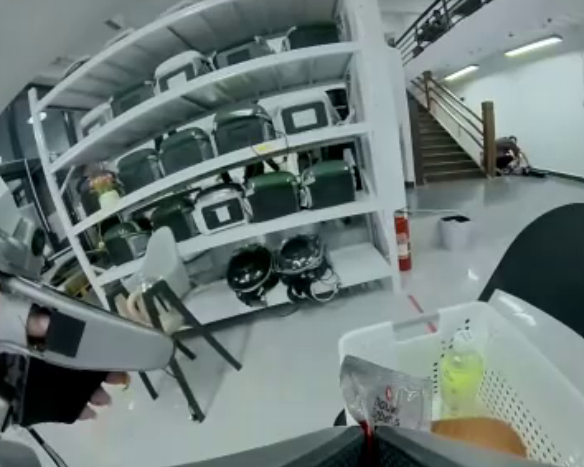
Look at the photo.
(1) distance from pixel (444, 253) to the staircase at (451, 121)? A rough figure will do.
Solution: 404 centimeters
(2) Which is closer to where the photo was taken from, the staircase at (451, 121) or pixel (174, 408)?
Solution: pixel (174, 408)
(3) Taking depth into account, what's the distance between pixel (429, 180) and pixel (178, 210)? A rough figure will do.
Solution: 364 centimeters
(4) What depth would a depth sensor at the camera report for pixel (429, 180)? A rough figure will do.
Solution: 373 centimeters
